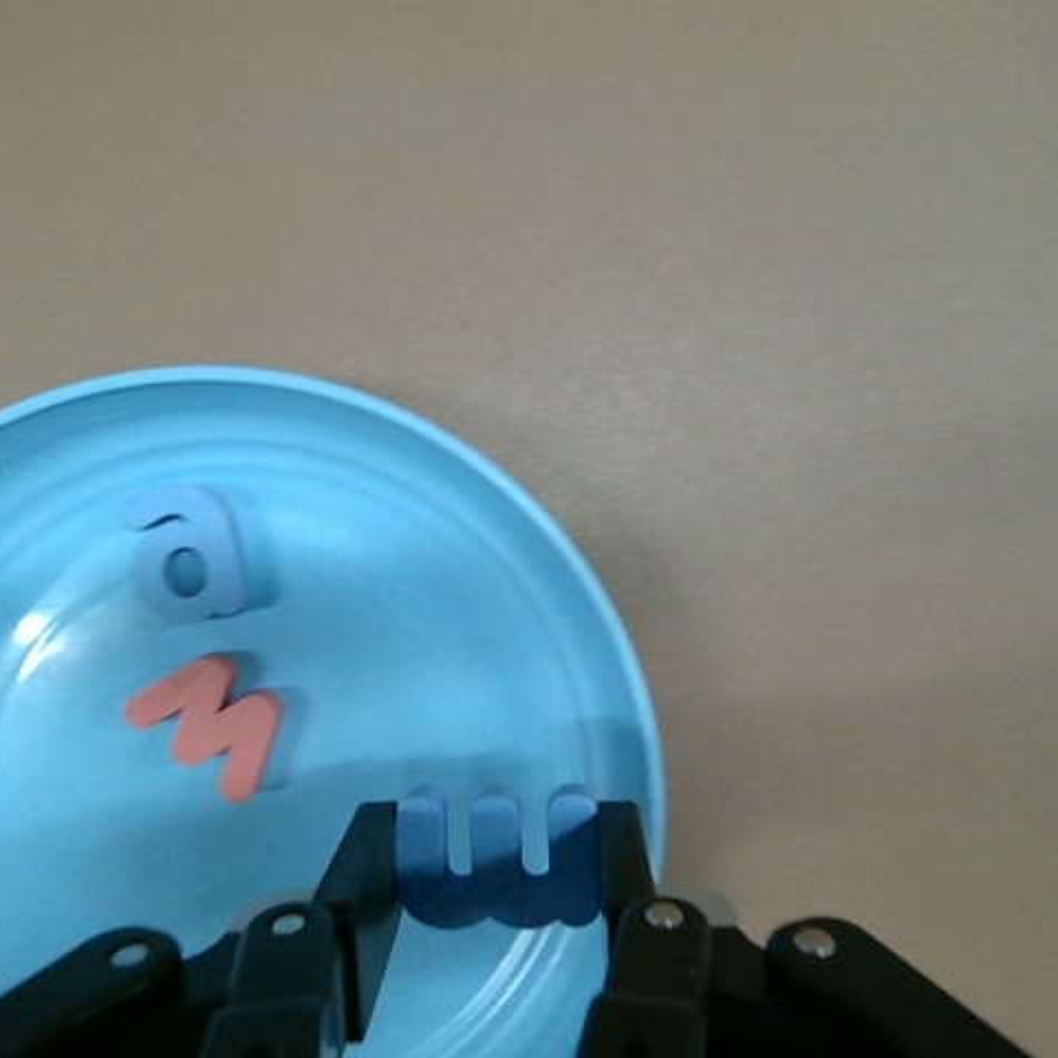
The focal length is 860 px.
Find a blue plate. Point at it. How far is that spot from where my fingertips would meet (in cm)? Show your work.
Where the fingertips would meet: pixel (497, 843), depth ≈ 16.4 cm
Blue plate: pixel (380, 583), depth ≈ 20.5 cm
Forward = object depth - fingertip depth = 20.5 - 16.4 = 4.1 cm
Right of the fingertips ≈ -3.1 cm
Down from the fingertips ≈ -4.8 cm
Distance = sqrt(forward^2 + right^2 + down^2) = sqrt(4.1^2 + (-3.1)^2 + (-4.8)^2) = 7.0 cm
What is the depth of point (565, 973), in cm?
19.7
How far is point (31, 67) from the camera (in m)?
0.202
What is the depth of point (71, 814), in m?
0.198
